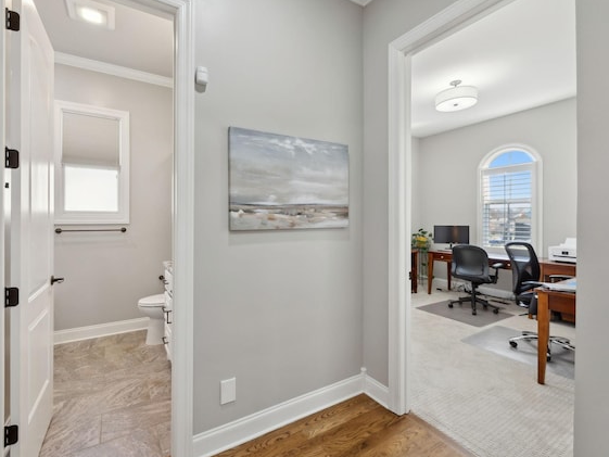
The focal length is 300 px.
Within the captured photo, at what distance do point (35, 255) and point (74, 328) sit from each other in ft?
6.85

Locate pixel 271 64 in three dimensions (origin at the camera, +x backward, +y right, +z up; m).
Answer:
(-1.79, -0.20, 0.99)

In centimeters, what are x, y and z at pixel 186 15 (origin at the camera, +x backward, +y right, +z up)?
(-148, -60, 108)

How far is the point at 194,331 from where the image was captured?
154 cm

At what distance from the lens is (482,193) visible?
540cm

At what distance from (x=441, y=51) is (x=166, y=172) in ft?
10.7

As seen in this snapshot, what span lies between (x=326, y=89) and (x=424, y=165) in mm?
4860

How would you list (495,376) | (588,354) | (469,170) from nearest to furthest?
(588,354)
(495,376)
(469,170)

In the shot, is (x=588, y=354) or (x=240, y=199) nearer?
(x=588, y=354)

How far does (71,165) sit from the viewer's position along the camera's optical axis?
295 centimetres

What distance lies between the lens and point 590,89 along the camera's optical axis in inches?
45.0

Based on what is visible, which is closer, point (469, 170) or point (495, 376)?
point (495, 376)

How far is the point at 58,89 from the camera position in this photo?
9.34 ft

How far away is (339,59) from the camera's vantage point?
82.0 inches

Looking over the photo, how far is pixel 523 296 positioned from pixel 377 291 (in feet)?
7.31

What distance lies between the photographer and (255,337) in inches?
69.1

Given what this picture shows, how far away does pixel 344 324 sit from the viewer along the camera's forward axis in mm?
2138

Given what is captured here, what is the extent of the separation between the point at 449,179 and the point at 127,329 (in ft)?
19.0

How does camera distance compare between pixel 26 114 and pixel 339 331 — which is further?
pixel 339 331

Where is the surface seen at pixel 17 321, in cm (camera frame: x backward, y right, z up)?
(-120, -122, -40)

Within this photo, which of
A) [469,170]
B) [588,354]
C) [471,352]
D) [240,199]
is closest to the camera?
[588,354]

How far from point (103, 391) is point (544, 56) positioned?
504cm

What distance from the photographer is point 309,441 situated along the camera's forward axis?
170 centimetres
